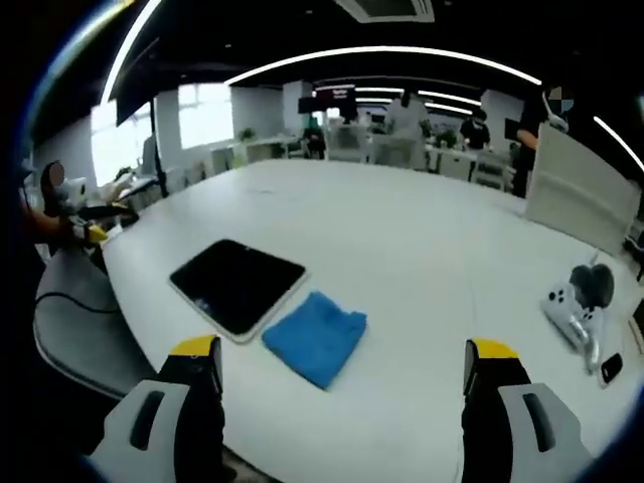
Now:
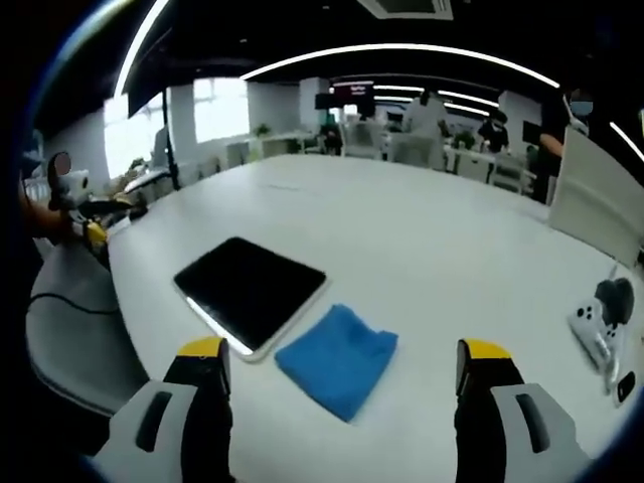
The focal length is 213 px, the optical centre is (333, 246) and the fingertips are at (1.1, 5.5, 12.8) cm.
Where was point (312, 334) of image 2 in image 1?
[293, 317]
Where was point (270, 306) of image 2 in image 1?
[256, 296]
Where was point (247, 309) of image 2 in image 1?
[235, 300]
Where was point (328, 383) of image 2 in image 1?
[307, 358]
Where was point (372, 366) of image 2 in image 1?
[345, 342]
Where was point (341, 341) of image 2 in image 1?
[319, 322]
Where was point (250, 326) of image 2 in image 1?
[238, 314]
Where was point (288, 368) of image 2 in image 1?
[272, 347]
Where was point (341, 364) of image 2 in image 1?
[318, 341]
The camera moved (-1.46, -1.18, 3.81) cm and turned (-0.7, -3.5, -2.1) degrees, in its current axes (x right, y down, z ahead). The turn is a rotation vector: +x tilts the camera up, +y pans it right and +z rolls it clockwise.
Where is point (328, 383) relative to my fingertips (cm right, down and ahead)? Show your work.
In image 1: (307, 358)
Lens distortion: too large to triangulate
Depth by eye ≈ 16.2 cm
Right of the camera ≈ -0.4 cm
Down from the camera ≈ 12.3 cm
Offset = (right, down, depth) - fingertips = (-0.4, 12.3, 16.2) - (1.1, 5.5, 12.8) = (-1.5, 6.8, 3.4) cm
Is that point where the fingertips would close? no
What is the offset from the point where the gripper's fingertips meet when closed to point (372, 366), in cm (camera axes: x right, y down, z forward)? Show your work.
In image 1: (345, 342)
Lens distortion: too large to triangulate
Depth by eye ≈ 17.6 cm
Right of the camera ≈ 3.7 cm
Down from the camera ≈ 11.4 cm
Offset = (right, down, depth) - fingertips = (3.7, 11.4, 17.6) - (1.1, 5.5, 12.8) = (2.6, 5.9, 4.8) cm
Is that point where the fingertips would close? no
